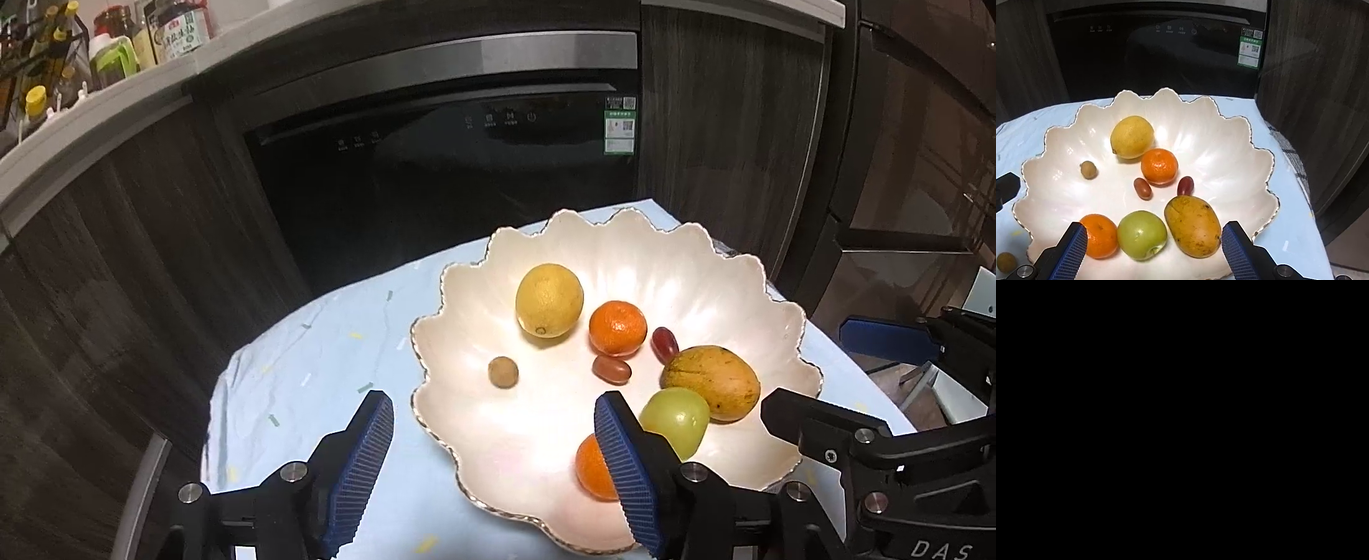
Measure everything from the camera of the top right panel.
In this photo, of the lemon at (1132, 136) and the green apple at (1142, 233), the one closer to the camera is the green apple.
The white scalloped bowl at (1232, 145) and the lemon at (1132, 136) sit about one hundred twenty-five millimetres from each other.
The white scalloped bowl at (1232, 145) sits two hundred sixty-nine millimetres from the camera.
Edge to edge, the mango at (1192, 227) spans forty-six millimetres.
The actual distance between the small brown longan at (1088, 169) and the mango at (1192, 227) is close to one hundred fifty-seven millimetres.
